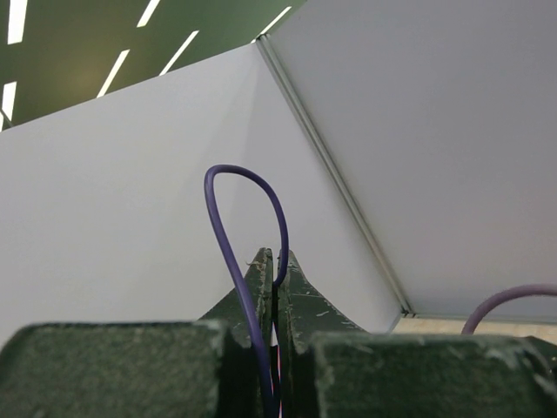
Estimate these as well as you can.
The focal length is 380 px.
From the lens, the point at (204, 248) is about 85 centimetres away.
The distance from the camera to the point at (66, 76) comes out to 293 centimetres.
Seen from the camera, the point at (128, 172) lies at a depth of 77 centimetres.
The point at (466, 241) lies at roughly 97 centimetres from the camera.
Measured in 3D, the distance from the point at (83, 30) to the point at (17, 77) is 59 centimetres.
